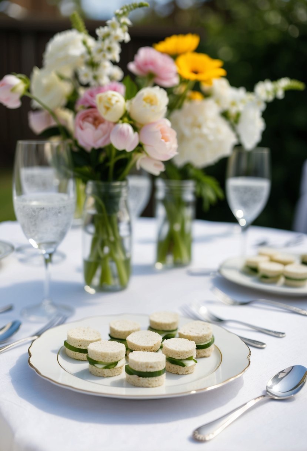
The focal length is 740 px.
sensor-to-silver spoon @ (273,391) distance: 75.8 centimetres
range the silver fork @ (219,319) to the white plate with gold rim @ (117,385): 22.7 centimetres
range to the flower bouquet @ (198,131): 116.5 centimetres
the silver fork @ (219,319) depth: 93.2 centimetres
